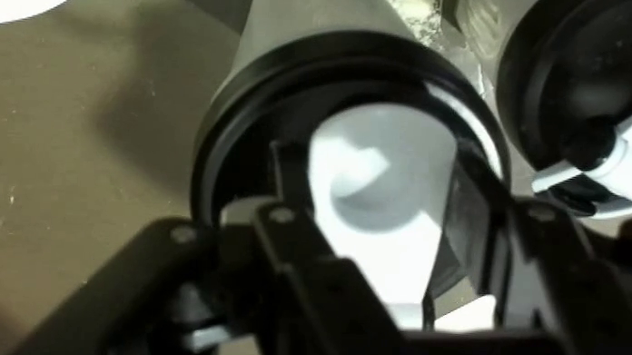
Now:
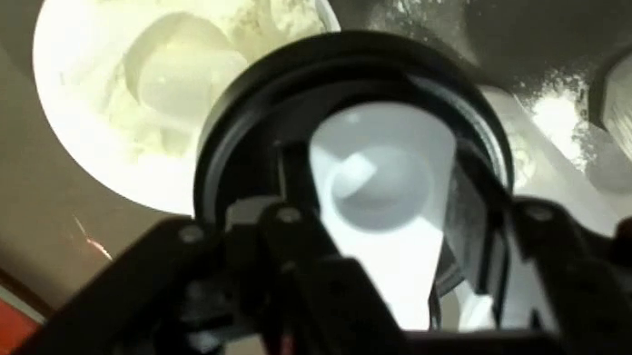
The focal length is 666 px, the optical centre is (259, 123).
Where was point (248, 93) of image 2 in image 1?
moved
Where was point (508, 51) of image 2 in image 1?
out of view
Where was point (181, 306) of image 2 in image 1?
on the gripper
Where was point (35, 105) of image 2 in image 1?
out of view
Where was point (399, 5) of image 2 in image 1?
out of view
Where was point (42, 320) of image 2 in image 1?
out of view
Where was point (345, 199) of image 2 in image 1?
moved
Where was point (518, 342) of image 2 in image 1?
on the gripper
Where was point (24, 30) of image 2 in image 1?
out of view
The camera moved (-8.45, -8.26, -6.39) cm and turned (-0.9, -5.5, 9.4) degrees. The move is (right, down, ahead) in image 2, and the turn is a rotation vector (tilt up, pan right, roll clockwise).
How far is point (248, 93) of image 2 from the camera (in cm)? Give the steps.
Same point in image 1: it moved, so can't triangulate
Depth by eye ≈ 17.4 cm
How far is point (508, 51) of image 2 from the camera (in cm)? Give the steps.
Same point in image 1: out of view, so can't triangulate
Depth by eye ≈ 40.3 cm
